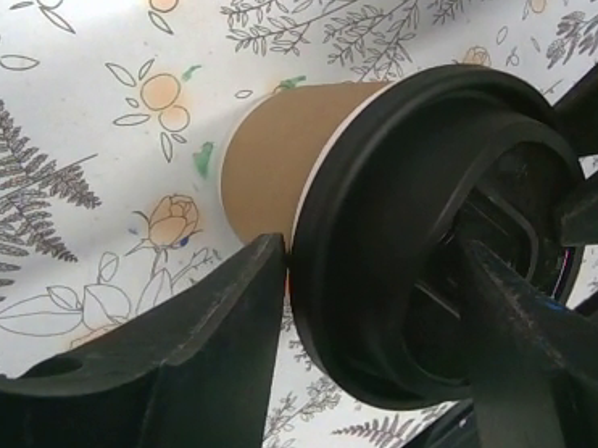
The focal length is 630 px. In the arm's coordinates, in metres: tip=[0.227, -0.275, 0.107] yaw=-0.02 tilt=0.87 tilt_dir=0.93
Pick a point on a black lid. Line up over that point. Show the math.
Black lid: at (456, 150)
Where the gripper would land: (368, 253)
Gap right in the image ≈ 0.009 m
Gap up in the image ≈ 0.026 m
Image right, in the arm's axes = (cos(yaw), sin(yaw)) = (cos(-0.02), sin(-0.02)) = (1.000, -0.020)
Image up, in the arm's axes = (-sin(yaw), cos(yaw)) = (0.020, 1.000)
Move = gap right × image right + gap up × image up = 0.009 × (1.000, -0.020) + 0.026 × (0.020, 1.000) = (0.010, 0.026) m
Target = tip + move = (0.227, -0.275) + (0.010, 0.026) = (0.237, -0.249) m
Distance to move = √(0.010² + 0.026²) = 0.028 m
Lined up before moving (within 0.02 m)? 0.028 ≥ 0.02, so no
